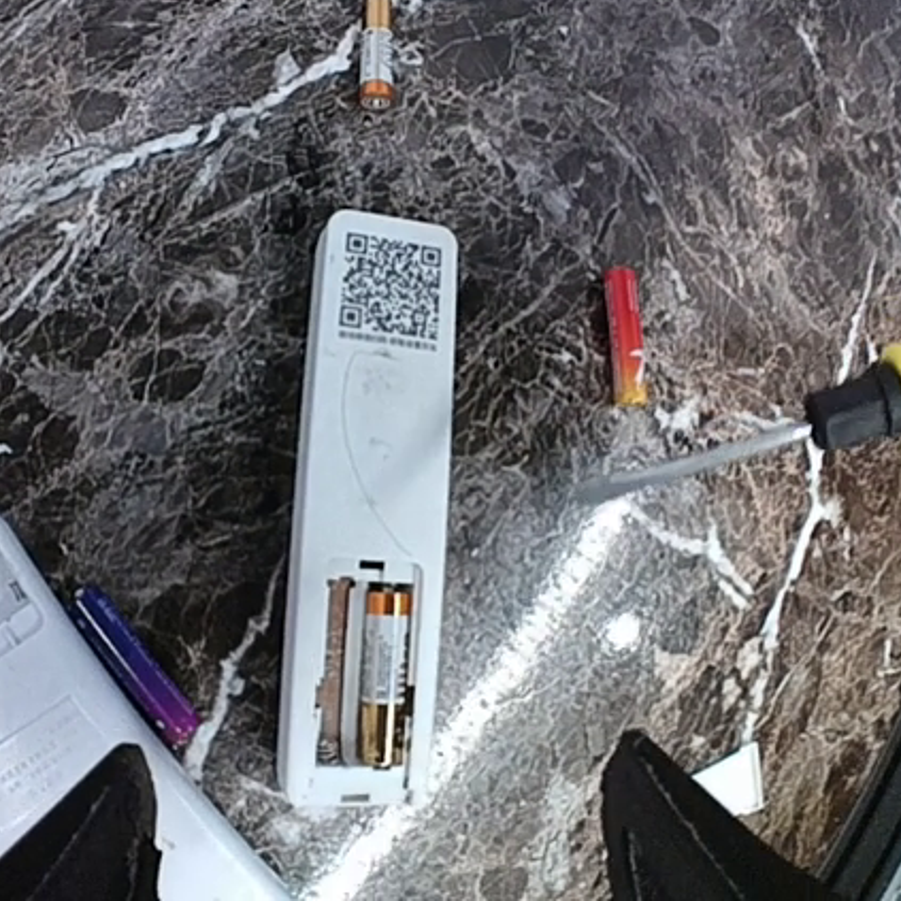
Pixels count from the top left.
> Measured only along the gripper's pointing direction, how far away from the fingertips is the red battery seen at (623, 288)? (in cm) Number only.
14.7
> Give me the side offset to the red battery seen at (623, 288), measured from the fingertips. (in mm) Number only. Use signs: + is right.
+76
